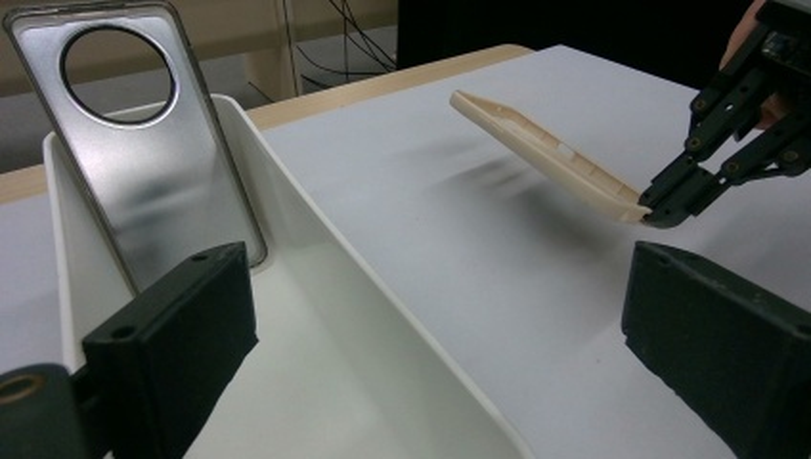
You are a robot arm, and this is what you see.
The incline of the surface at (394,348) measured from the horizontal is 88 degrees.
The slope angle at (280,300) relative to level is 2 degrees.
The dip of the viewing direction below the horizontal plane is 42 degrees.
